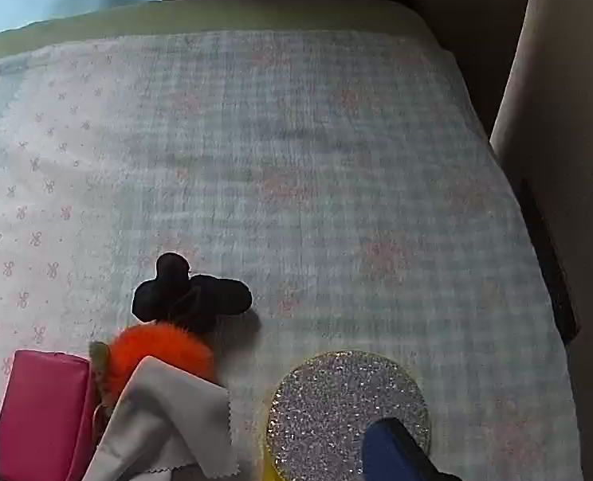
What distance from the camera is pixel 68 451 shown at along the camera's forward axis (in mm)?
258

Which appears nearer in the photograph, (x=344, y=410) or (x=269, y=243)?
(x=344, y=410)

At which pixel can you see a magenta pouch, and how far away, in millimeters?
(49, 432), 262 millimeters

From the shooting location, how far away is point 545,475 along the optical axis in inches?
10.85

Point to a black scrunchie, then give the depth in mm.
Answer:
[192, 296], 322 mm

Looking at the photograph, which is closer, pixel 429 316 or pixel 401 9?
pixel 429 316

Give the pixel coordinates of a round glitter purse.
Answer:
(343, 432)

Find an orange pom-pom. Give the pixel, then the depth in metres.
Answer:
(160,348), 0.284 metres

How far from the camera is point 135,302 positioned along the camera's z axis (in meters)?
0.319

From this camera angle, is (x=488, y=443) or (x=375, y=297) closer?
(x=488, y=443)

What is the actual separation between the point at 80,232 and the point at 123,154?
0.314ft

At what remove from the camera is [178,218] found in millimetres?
406

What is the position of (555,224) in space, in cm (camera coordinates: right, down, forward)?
(35.9, -3.0, 60.5)

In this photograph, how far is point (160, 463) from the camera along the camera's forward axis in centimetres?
26.2

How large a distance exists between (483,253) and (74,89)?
0.471 metres

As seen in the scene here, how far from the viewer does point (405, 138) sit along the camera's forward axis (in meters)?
0.459

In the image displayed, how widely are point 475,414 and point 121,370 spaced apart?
23.8cm

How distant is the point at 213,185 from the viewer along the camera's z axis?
425 millimetres

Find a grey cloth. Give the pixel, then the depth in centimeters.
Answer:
[168,439], 26.5 centimeters

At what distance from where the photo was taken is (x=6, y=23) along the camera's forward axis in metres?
0.840

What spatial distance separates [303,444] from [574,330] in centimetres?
44.0

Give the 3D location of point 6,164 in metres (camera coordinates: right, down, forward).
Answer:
(-0.301, -0.088, 0.451)
